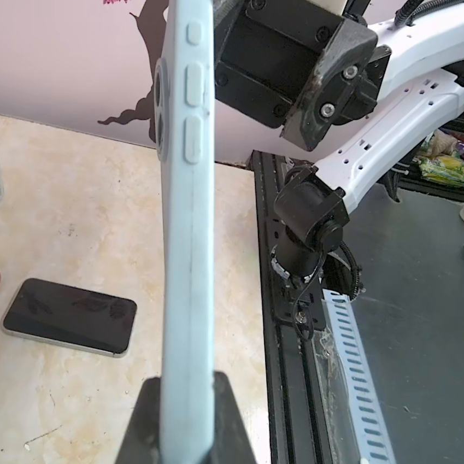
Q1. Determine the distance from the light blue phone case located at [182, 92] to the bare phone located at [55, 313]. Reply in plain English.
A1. The actual distance between the light blue phone case located at [182, 92] and the bare phone located at [55, 313] is close to 16.4 inches.

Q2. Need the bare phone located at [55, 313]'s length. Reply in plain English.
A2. The longest side of the bare phone located at [55, 313] is approximately 5.8 inches.

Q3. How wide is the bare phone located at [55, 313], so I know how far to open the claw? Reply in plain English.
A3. The estimated width of the bare phone located at [55, 313] is 2.7 inches.

